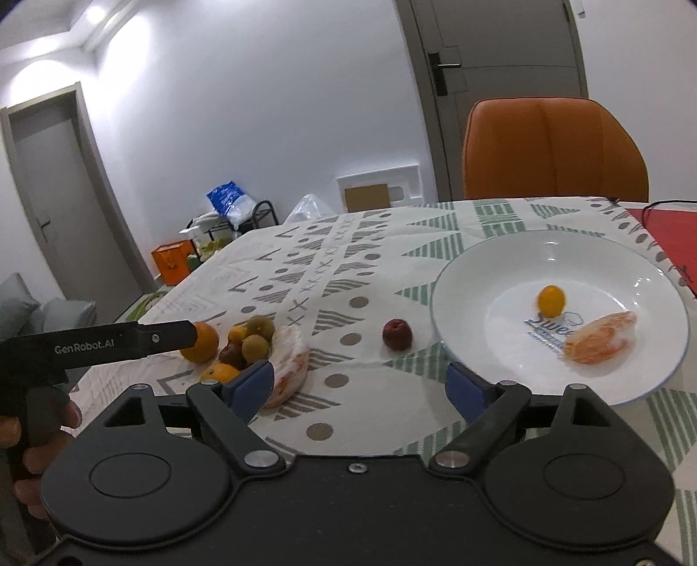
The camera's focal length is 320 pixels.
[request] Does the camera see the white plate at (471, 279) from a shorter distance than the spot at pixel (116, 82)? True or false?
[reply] True.
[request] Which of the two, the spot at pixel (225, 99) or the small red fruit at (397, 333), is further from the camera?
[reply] The spot at pixel (225, 99).
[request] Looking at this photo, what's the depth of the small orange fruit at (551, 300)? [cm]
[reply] 22.3 cm.
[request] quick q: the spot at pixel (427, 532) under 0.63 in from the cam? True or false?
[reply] False.
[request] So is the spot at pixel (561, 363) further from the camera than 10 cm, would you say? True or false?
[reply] True.
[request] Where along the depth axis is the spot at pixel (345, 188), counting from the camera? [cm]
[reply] 174.6 cm.
